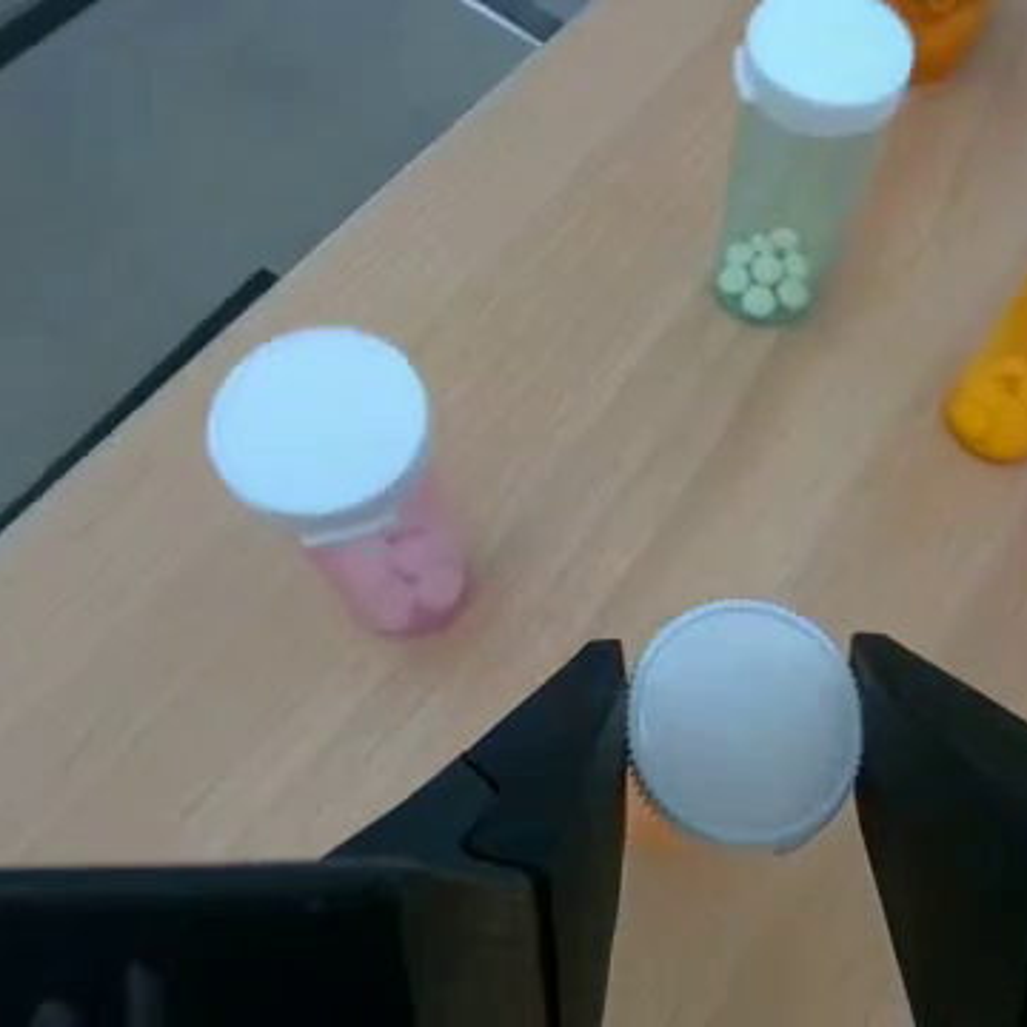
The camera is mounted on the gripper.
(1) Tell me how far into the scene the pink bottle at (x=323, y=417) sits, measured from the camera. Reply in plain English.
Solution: 111 millimetres from the camera.
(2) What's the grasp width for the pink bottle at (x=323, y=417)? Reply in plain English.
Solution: Best guess: 22 millimetres.
